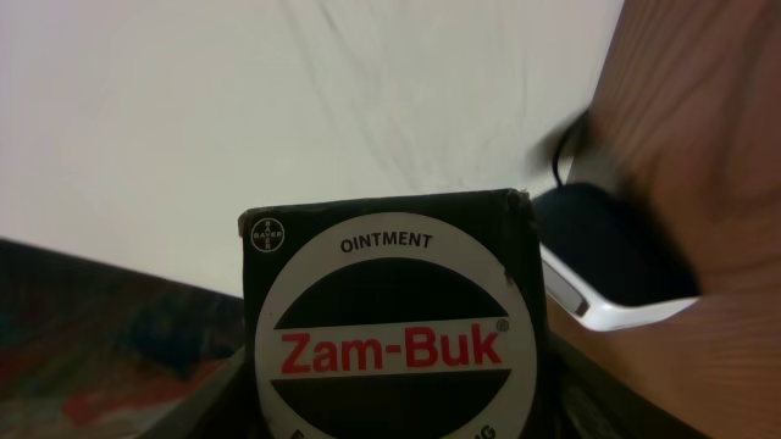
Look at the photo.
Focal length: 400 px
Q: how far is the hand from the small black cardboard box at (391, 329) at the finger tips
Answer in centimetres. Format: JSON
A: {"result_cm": 2.3}
